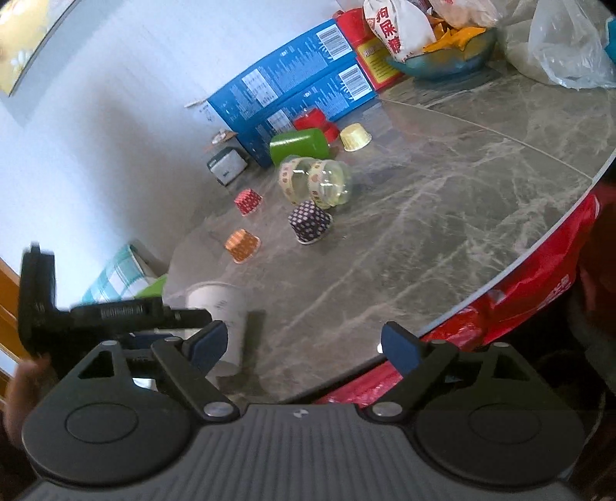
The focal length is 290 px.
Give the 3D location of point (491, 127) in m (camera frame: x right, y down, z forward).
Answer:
(0.229, -0.160, 0.271)

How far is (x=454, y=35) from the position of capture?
31.9 centimetres

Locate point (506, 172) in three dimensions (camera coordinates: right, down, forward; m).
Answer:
(0.197, -0.084, 0.222)

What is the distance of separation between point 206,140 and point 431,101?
2.099 feet

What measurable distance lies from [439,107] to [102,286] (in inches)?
44.73

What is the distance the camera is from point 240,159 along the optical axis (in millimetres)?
699

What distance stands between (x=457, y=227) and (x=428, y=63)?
13.30 inches

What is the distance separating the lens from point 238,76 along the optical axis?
1.555 ft

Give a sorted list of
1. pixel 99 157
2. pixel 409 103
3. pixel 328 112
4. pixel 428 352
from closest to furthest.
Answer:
pixel 428 352 < pixel 409 103 < pixel 328 112 < pixel 99 157

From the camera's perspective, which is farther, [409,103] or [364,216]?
[409,103]

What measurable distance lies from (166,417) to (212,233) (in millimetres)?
534

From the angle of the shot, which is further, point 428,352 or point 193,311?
point 193,311

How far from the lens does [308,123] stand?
0.468 meters

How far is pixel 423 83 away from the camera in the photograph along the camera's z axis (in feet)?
1.510

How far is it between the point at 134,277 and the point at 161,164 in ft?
1.253

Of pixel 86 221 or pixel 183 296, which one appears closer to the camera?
pixel 183 296

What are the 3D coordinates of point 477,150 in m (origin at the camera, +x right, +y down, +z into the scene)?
(0.193, -0.121, 0.264)

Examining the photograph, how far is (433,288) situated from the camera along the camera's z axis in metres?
0.205

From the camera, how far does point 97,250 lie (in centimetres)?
88.1

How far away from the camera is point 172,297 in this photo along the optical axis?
0.478 m

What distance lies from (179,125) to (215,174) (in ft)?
0.756

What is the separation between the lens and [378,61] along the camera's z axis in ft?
1.682

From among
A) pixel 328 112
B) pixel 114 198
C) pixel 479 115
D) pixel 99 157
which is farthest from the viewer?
pixel 114 198
